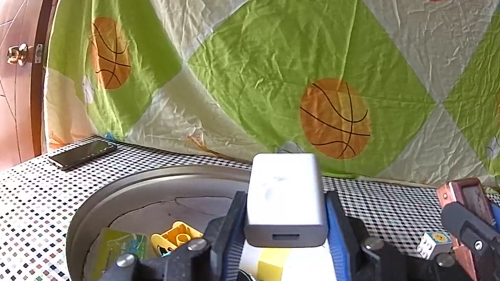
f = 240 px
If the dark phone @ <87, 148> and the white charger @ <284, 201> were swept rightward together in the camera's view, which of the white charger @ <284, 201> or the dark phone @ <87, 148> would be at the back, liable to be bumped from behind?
the dark phone
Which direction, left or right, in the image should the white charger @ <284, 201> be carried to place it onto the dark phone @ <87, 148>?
left
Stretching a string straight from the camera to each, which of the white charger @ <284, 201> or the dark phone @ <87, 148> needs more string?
the dark phone
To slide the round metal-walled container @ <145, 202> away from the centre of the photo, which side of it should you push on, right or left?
right
